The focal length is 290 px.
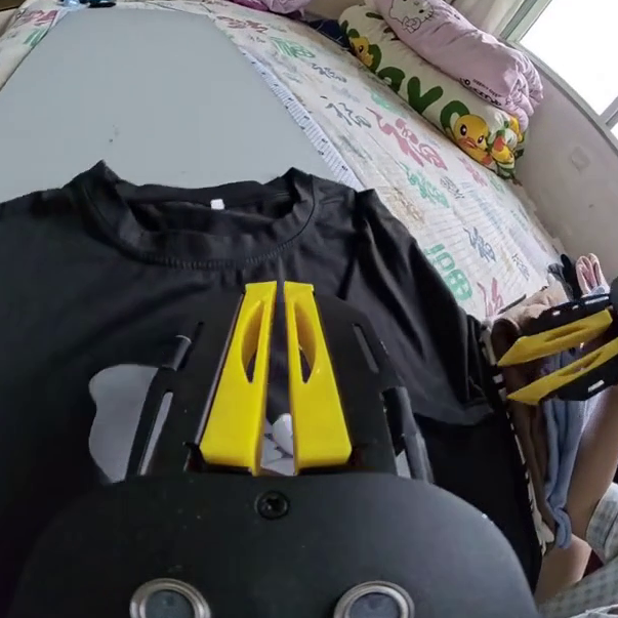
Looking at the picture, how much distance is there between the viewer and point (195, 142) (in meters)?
0.247

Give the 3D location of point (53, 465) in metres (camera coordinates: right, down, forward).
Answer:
(-0.123, 0.083, 0.096)

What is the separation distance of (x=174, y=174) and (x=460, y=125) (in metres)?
0.909

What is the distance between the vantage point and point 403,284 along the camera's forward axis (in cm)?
27.1

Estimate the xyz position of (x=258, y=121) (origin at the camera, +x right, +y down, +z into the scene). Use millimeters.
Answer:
(-62, -240, 317)

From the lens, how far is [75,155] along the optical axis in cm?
17.4

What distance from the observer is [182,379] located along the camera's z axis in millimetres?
77

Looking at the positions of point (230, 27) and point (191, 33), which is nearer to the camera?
point (191, 33)

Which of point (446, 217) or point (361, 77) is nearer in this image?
point (446, 217)

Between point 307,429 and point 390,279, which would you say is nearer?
point 307,429

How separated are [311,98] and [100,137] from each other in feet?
1.269

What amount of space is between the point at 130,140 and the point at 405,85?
3.182 feet

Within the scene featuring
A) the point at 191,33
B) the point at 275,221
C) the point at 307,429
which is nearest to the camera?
the point at 307,429

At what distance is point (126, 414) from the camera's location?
12.6cm

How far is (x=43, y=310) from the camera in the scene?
0.395 feet

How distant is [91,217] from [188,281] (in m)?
0.083

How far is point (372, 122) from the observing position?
1.668ft

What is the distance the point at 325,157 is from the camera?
1.128 ft

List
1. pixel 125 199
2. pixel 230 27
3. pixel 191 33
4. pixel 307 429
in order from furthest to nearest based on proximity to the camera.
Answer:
pixel 230 27
pixel 191 33
pixel 125 199
pixel 307 429

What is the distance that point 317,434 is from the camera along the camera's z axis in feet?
0.225

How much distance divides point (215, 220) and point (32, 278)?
0.439ft

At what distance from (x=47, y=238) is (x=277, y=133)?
0.289 meters

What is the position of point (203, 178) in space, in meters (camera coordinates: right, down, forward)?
(-0.094, -0.116, 0.231)
